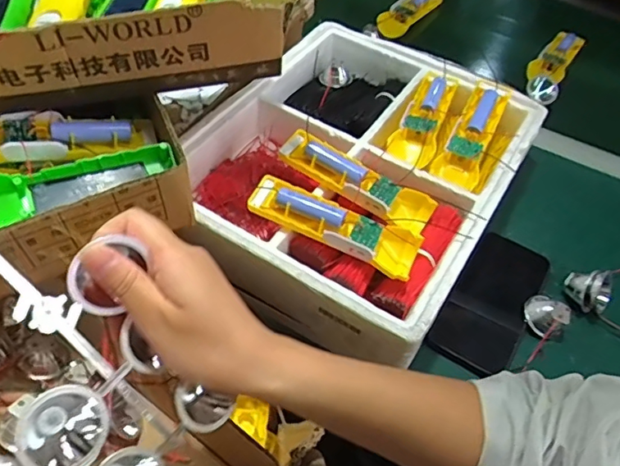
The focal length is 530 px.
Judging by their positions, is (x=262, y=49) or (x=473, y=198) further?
(x=473, y=198)

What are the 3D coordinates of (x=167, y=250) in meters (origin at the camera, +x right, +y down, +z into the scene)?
(-0.079, 0.010, 0.292)

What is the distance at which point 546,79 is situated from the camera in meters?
0.725

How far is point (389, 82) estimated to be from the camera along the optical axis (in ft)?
2.227

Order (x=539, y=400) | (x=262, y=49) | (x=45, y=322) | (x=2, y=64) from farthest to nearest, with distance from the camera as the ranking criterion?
(x=262, y=49) → (x=2, y=64) → (x=539, y=400) → (x=45, y=322)

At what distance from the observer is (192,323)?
0.283 m

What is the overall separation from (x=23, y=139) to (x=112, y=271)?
241mm

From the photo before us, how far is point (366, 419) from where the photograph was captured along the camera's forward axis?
321 mm

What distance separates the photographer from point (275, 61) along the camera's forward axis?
46.9 centimetres

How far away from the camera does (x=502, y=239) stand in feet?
1.901

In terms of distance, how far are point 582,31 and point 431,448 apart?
2.596ft

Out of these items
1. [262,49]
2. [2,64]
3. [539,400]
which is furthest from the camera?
[262,49]

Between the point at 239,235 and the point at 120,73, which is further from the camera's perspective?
the point at 239,235

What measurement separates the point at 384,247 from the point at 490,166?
0.174 metres

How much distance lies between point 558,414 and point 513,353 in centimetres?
16.9

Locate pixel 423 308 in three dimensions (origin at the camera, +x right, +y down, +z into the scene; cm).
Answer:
(9.7, 6.4, 44.9)

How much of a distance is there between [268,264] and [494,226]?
10.66 inches

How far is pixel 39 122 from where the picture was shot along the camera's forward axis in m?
0.457

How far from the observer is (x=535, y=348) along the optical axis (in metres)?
0.509

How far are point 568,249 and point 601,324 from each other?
0.293ft

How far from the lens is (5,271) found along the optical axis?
261 millimetres

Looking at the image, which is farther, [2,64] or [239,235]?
[239,235]

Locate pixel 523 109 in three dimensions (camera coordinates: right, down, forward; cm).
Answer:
(24.9, -14.4, 61.3)
